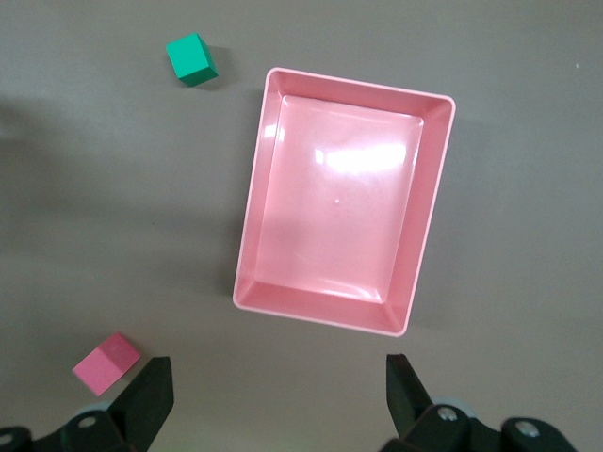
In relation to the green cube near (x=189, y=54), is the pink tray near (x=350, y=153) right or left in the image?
right

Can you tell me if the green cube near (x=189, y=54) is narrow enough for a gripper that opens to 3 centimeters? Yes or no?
no

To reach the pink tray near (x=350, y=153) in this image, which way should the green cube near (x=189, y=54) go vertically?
down

